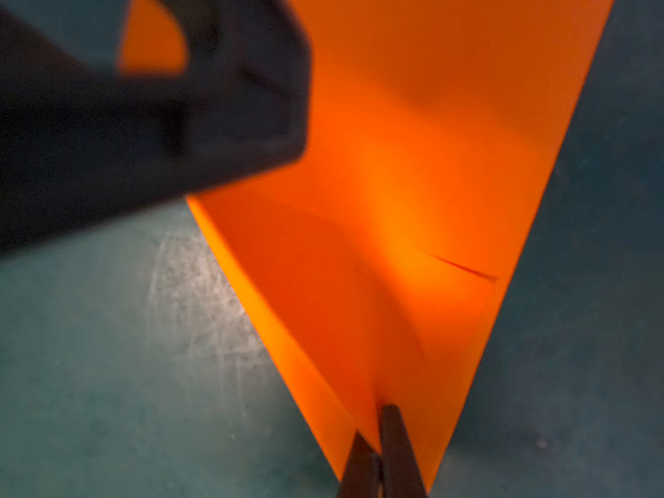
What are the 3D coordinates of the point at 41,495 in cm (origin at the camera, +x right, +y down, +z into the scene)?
(-9.2, 7.4, 11.9)

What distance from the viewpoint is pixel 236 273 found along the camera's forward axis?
99 millimetres

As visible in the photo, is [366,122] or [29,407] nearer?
[366,122]

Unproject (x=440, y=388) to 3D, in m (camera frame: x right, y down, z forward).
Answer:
(0.033, 0.039, 0.095)

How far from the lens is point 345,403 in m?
0.098

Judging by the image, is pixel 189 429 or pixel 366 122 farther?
pixel 189 429

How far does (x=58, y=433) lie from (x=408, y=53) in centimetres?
15.0

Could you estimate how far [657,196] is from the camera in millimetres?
79

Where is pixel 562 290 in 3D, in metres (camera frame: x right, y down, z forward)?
(0.066, 0.011, 0.086)

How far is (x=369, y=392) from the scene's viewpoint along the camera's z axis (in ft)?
0.318

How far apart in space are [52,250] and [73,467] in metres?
0.066

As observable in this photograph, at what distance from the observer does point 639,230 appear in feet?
0.267

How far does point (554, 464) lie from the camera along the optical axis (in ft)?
0.309

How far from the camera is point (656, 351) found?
8.5cm

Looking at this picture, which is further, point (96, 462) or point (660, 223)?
point (96, 462)

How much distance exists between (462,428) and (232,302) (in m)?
0.078

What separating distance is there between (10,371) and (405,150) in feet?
0.441

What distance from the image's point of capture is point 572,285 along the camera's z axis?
0.282 feet

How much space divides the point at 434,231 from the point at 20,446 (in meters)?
0.144

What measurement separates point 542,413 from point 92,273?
0.139 meters

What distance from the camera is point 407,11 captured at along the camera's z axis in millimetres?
82
